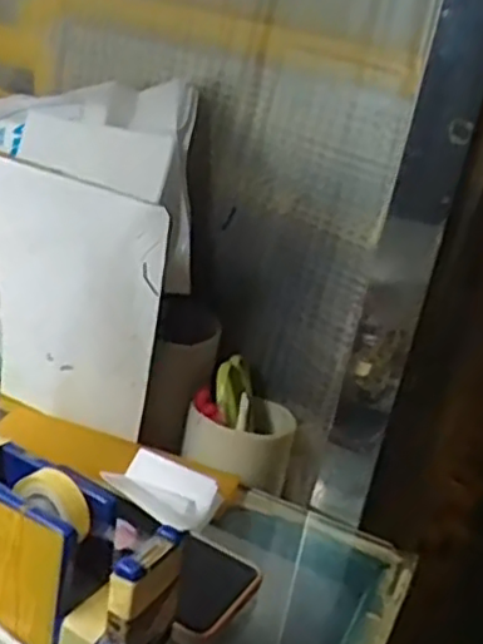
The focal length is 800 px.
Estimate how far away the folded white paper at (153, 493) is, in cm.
53.1
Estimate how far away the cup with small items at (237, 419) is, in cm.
63.2
